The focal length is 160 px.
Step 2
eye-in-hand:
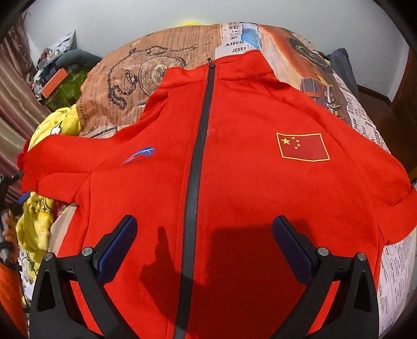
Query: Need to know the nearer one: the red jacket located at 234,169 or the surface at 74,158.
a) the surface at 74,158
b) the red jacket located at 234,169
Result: b
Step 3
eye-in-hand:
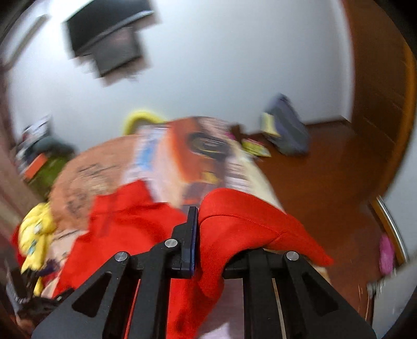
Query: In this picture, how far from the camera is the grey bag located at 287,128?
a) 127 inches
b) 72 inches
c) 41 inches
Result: c
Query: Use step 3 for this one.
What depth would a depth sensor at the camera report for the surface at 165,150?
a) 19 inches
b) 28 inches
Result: a
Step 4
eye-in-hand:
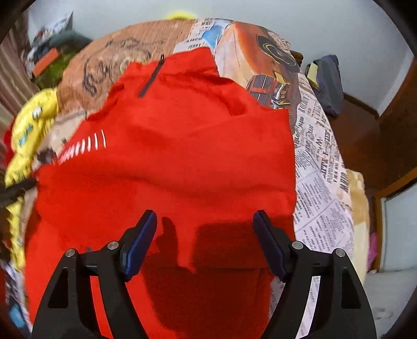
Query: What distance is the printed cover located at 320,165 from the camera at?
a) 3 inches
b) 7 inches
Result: b
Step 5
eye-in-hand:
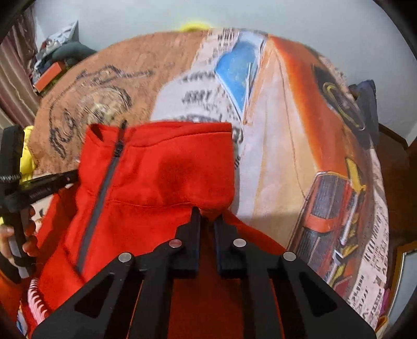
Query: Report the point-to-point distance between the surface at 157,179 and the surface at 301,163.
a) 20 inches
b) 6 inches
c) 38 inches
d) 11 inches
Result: b
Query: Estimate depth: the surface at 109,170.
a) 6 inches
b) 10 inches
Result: a
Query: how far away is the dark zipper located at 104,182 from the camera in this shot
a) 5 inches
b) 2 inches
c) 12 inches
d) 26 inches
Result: a
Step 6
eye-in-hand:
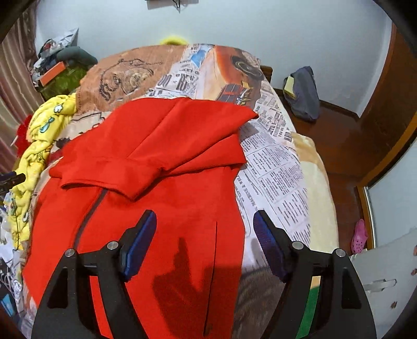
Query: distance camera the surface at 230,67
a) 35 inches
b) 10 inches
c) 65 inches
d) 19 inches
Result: d
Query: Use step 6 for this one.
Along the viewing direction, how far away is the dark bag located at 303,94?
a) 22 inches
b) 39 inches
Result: b
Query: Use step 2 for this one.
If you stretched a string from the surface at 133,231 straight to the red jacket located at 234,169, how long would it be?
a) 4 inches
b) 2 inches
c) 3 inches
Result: a
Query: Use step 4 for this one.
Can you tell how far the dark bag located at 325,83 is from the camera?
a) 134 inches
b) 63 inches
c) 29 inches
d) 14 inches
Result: c
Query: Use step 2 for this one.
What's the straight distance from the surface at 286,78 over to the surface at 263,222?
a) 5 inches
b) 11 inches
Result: b
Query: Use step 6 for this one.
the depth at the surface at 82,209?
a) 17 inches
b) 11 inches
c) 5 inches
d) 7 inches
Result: d
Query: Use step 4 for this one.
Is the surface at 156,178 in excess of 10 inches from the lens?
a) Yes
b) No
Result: b
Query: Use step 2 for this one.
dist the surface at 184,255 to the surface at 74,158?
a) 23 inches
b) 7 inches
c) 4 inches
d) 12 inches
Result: d
